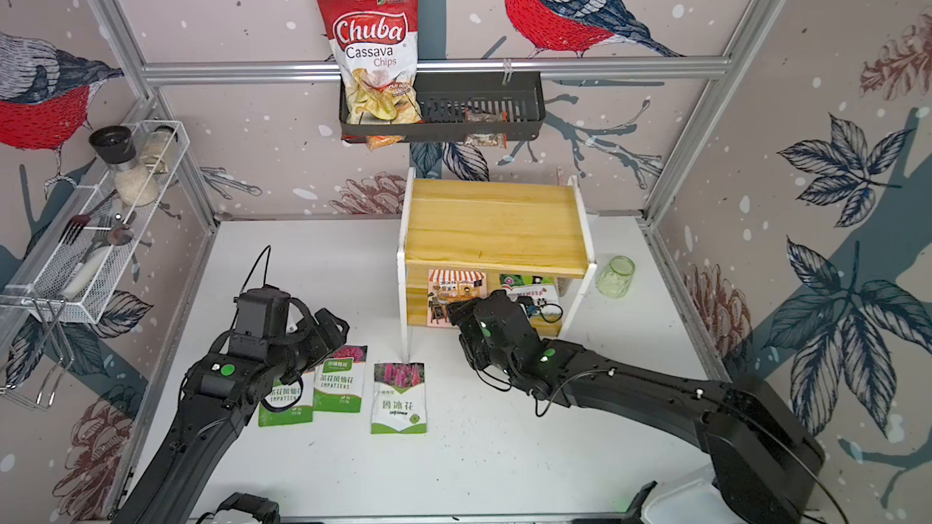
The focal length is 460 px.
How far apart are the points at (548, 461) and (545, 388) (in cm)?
30.3
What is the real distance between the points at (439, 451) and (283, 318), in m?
0.432
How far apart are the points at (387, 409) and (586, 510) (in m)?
0.387
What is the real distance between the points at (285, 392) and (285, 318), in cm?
36.4
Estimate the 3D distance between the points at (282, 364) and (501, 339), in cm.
30.9
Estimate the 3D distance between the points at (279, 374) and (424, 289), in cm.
34.3
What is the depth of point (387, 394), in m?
0.910
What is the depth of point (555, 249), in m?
0.727
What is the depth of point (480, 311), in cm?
67.5
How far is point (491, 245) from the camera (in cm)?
73.4
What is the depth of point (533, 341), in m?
0.669
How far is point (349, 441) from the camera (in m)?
0.862
